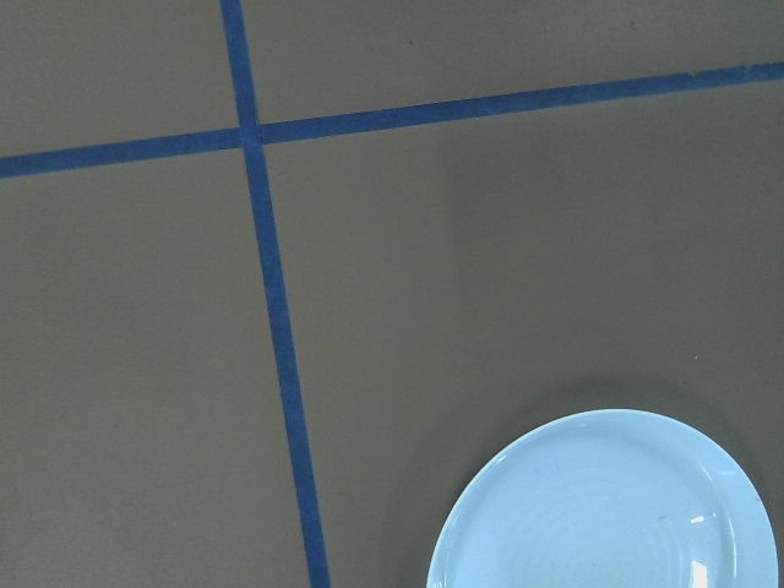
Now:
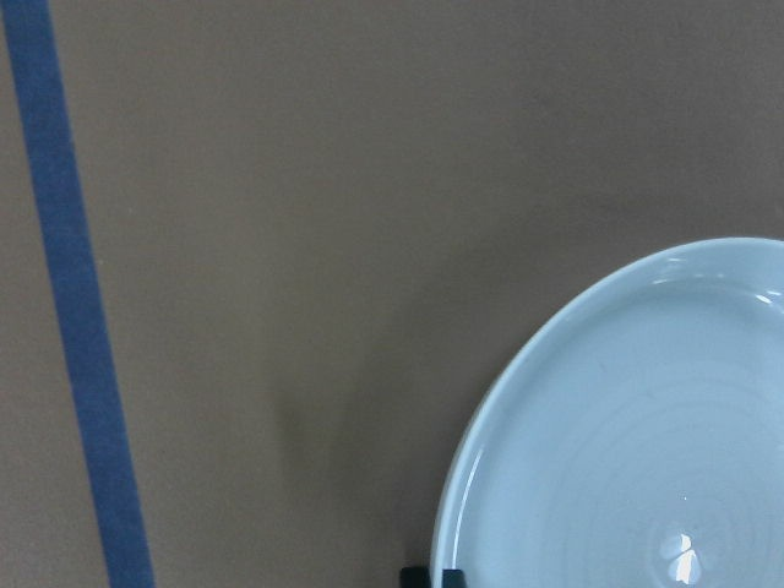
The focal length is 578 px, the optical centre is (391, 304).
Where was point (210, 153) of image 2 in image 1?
[357, 375]
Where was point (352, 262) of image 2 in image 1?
[426, 425]
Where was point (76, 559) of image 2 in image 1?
[295, 570]
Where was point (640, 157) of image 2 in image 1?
[589, 359]
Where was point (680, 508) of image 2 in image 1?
[613, 559]
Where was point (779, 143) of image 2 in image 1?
[681, 344]
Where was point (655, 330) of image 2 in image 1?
[596, 459]
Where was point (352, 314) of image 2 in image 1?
[426, 451]
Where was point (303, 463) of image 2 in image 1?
[402, 527]
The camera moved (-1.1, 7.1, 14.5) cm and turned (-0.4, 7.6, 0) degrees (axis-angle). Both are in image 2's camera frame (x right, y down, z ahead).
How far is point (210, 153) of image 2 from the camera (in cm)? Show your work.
Match in image 1: (357, 375)
Lens distortion: small
With the camera's turn undone = (357, 375) rotated by (0.4, -7.6, 0) degrees = (279, 372)
Shift in y = 372 - 153 = 219 px
Pixels from centre = 372 - 304 = 68 px
Depth = (focal length × move down - pixels from centre × move ahead) / shift = (578 × 7.1 - 68 × 14.5) / 219 = (4103.8 - 986) / 219 = 3117.8 / 219 = 14.2 cm
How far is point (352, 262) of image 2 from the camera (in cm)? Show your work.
Match in image 1: (426, 425)
Lens distortion: small
With the camera's turn undone = (426, 425) rotated by (0.4, -7.6, 0) degrees = (349, 421)
Shift in y = 421 - 262 = 159 px
Pixels from centre = 421 - 304 = 117 px
Depth = (focal length × move down - pixels from centre × move ahead) / shift = (578 × 7.1 - 117 × 14.5) / 159 = (4103.8 - 1696.5) / 159 = 2407.3 / 159 = 15.1 cm
